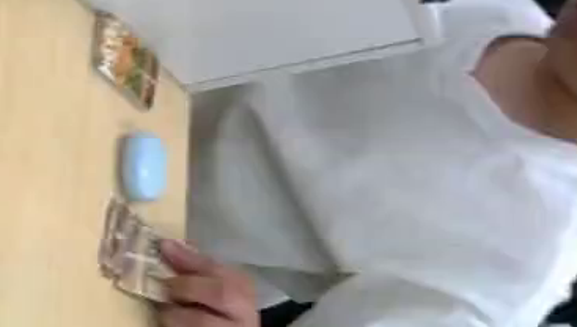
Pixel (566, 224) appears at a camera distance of 69.0 centimetres.
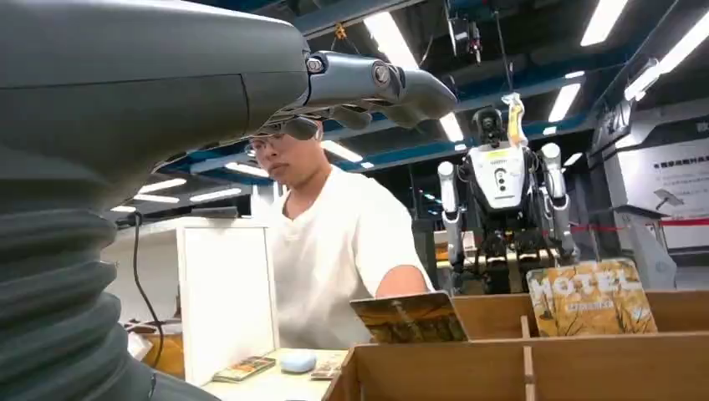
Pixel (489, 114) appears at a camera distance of 216.4 centimetres.
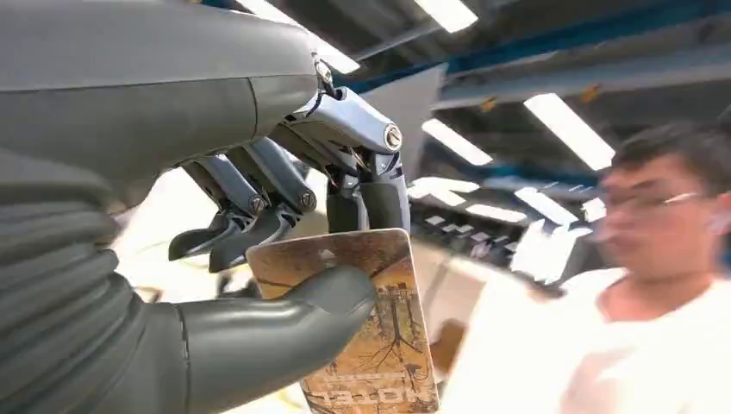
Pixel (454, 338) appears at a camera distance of 68.4 centimetres.
